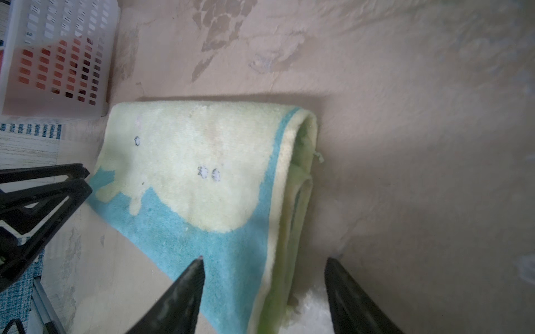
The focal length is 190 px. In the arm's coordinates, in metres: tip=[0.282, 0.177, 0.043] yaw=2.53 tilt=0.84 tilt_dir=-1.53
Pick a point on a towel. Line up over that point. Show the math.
Towel: pixel (201, 181)
Spot straight below the gripper: (267, 269)
Offset right in the image ≈ -0.060 m
Offset up in the image ≈ 0.046 m
Image right, in the arm's axes = (cos(yaw), sin(yaw)) = (cos(2.53), sin(2.53)) = (-0.819, 0.574)
Image up, in the arm's axes = (-sin(yaw), cos(yaw)) = (-0.574, -0.819)
Move = offset right × image right + offset up × image up = -0.060 × (-0.819, 0.574) + 0.046 × (-0.574, -0.819) = (0.023, -0.072) m
New position = tip + move = (0.282, 0.177) + (0.023, -0.072) = (0.305, 0.105) m
Length of the move = √(0.023² + (-0.072)²) = 0.076 m
Already lined up (within 0.02 m)? 0.076 ≥ 0.02, so no
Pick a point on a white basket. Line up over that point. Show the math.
White basket: pixel (58, 50)
Spot straight below the gripper: (267, 269)
Offset right in the image ≈ -0.295 m
Offset up in the image ≈ 0.218 m
Image right, in the arm's axes = (cos(yaw), sin(yaw)) = (cos(2.53), sin(2.53)) = (-0.819, 0.574)
Image up, in the arm's axes = (-sin(yaw), cos(yaw)) = (-0.574, -0.819)
Move = offset right × image right + offset up × image up = -0.295 × (-0.819, 0.574) + 0.218 × (-0.574, -0.819) = (0.116, -0.348) m
New position = tip + move = (0.282, 0.177) + (0.116, -0.348) = (0.398, -0.171) m
Length of the move = √(0.116² + (-0.348)²) = 0.367 m
Already lined up (within 0.02 m)? 0.367 ≥ 0.02, so no
